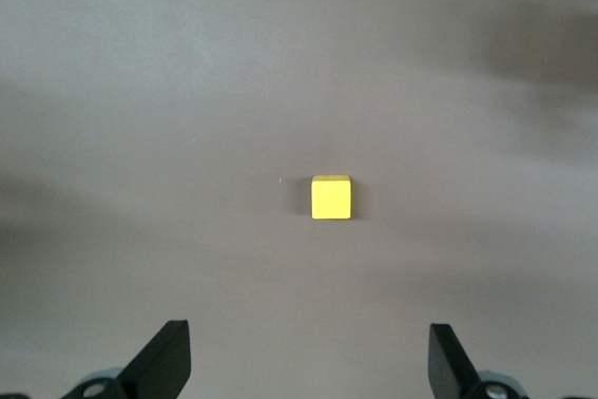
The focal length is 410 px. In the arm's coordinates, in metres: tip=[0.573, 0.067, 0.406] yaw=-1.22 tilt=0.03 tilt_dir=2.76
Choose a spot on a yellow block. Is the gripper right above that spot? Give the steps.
Yellow block: at (331, 189)
Spot straight below the gripper: (334, 193)
Gap right in the picture: about -0.004 m
Gap up in the picture: about 0.005 m
Picture right, in the arm's axes = (cos(yaw), sin(yaw)) = (cos(-1.22), sin(-1.22)) = (0.344, -0.939)
Picture up, in the arm's axes = (-sin(yaw), cos(yaw)) = (0.939, 0.344)
Move = gap right * picture right + gap up * picture up = -0.004 * (0.344, -0.939) + 0.005 * (0.939, 0.344) = (0.003, 0.005) m
New position = tip + move = (0.573, 0.067) + (0.003, 0.005) = (0.576, 0.072) m
Length of the move = sqrt(0.003^2 + 0.005^2) = 0.006 m
Lined up (within 0.02 m)? 0.006 < 0.02, so yes
